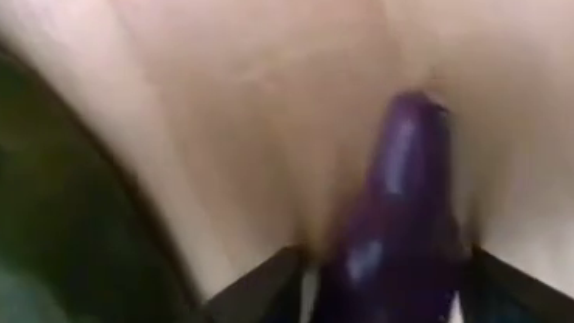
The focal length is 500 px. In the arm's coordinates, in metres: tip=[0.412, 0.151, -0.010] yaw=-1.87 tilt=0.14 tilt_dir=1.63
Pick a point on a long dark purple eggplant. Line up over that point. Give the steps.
Long dark purple eggplant: at (394, 250)
Spot straight below the gripper: (387, 265)
Gap right in the picture: about 0.002 m
Gap up in the picture: about 0.016 m
Picture right, in the arm's axes = (cos(yaw), sin(yaw)) = (cos(-1.87), sin(-1.87)) = (-0.295, -0.956)
Picture up, in the arm's axes = (-sin(yaw), cos(yaw)) = (0.956, -0.295)
Move = gap right * picture right + gap up * picture up = 0.002 * (-0.295, -0.956) + 0.016 * (0.956, -0.295) = (0.015, -0.007) m
New position = tip + move = (0.412, 0.151) + (0.015, -0.007) = (0.427, 0.144) m
Distance to move = sqrt(0.015^2 + (-0.007)^2) = 0.017 m
Lined up before moving (within 0.02 m)? 0.017 < 0.02, so yes
